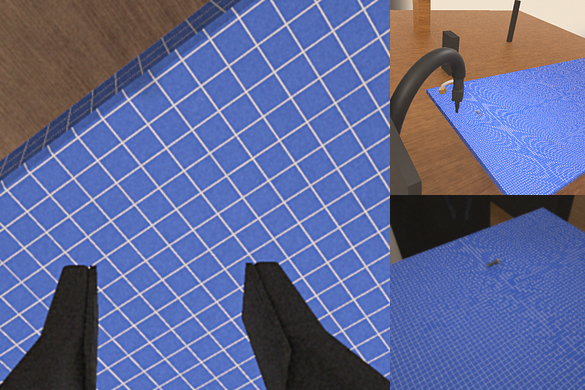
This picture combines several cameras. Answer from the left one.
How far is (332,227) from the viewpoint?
0.20m

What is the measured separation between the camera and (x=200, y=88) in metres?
0.17

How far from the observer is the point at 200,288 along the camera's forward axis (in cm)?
20.5

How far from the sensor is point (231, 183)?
0.621ft

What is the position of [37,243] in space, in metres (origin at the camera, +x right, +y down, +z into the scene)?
(-0.052, 0.016, 0.189)

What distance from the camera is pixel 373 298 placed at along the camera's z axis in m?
0.22

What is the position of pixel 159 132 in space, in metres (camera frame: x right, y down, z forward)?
(-0.011, -0.019, 0.178)

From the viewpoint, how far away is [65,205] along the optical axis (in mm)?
184

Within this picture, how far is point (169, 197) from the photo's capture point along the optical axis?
18.8cm

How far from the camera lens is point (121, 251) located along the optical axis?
0.20 metres

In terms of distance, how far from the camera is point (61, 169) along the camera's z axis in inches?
7.05
